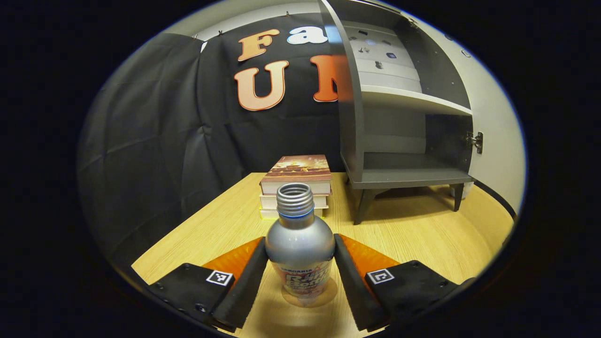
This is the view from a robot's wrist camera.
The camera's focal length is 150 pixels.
distance camera point (232, 243)
Use cm. Roughly is fine. Answer: 29 cm
Find the distance between point (265, 159) and the camera. Use cm. Roughly is fine. Answer: 80 cm
Tell me the distance between the camera and point (270, 204). Use cm. Roughly is fine. Answer: 37 cm
depth of point (274, 111)
Use cm. Roughly is fine. Answer: 69 cm
Which has more distance from the camera: point (410, 111) or point (230, 166)? Answer: point (230, 166)
